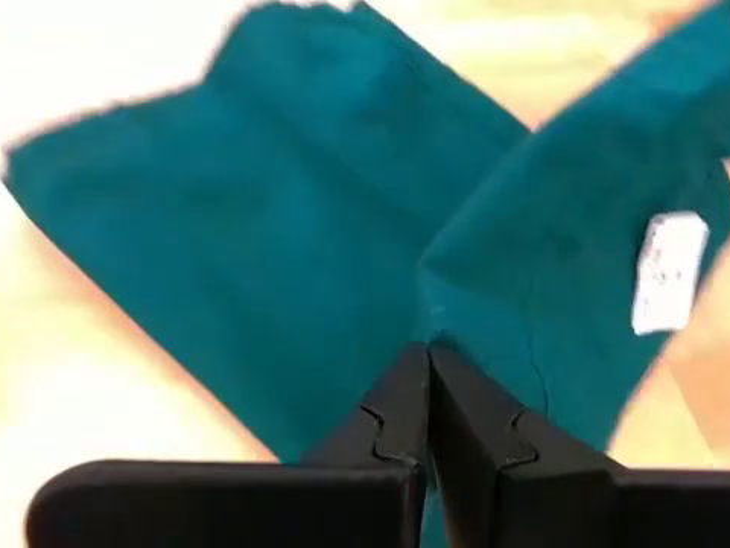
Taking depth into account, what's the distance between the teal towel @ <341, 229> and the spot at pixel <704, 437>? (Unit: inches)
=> roughly 8.0 in
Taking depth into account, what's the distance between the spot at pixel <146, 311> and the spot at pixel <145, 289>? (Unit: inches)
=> roughly 0.4 in
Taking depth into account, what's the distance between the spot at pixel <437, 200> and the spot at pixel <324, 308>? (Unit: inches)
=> roughly 3.3 in
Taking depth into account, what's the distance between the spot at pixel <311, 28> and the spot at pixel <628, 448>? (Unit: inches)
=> roughly 10.8 in
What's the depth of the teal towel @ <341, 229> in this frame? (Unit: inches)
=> It's roughly 9.4 in from the lens.
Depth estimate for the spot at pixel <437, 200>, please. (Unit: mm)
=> Looks like 255 mm.
